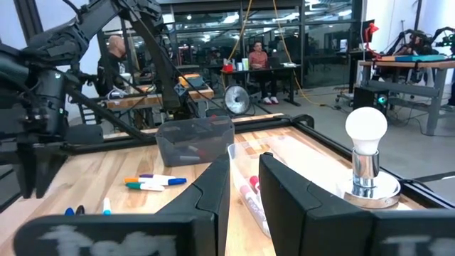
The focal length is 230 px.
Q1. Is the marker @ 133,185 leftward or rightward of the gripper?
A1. left

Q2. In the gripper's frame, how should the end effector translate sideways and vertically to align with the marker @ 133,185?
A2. left: 0.207 m, down: 0.230 m

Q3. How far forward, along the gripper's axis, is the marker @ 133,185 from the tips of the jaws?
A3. about 0.313 m

